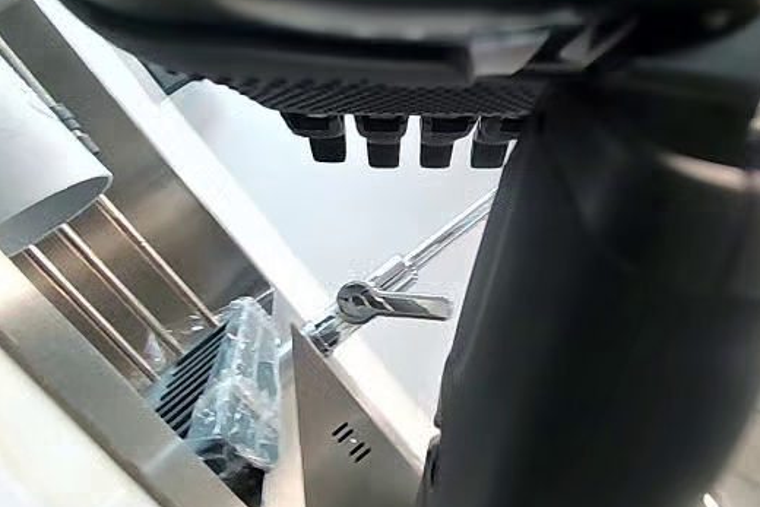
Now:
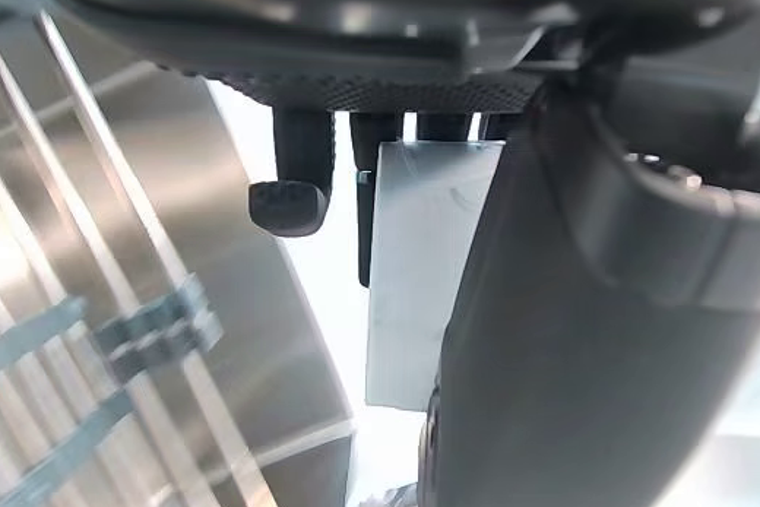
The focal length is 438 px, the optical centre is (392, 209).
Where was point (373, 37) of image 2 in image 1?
on the gripper
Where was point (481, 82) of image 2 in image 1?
on the gripper
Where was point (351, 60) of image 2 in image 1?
on the gripper
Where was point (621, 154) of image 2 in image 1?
on the gripper
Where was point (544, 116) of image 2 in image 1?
on the gripper
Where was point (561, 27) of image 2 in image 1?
on the gripper
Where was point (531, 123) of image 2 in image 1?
on the gripper
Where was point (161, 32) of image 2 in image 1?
on the gripper
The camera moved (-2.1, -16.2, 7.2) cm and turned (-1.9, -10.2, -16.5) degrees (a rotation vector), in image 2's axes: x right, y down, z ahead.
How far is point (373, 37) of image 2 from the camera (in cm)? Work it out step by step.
In image 1: it moves with the camera, so can't triangulate
Estimated depth: about 4.8 cm
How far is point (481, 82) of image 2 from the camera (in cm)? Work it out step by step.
In image 1: it moves with the camera, so can't triangulate
Estimated depth: about 6.1 cm
